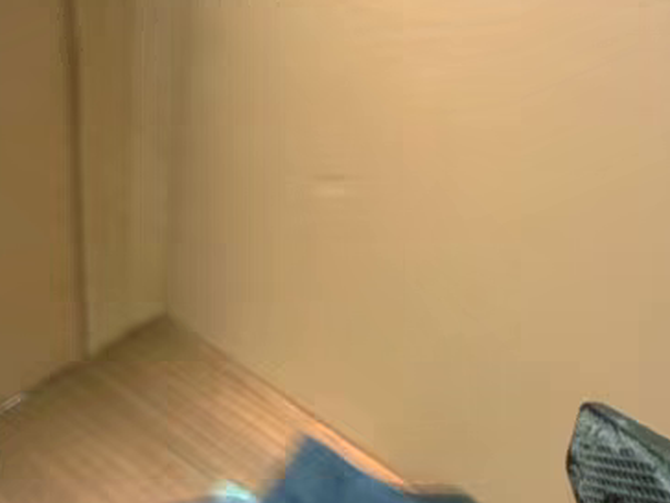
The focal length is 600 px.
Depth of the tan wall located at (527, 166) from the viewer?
384 mm
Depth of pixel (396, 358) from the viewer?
522 mm
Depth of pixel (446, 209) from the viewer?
431 mm
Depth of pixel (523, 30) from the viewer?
350 mm
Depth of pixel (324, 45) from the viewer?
427 mm
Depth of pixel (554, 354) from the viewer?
432 mm
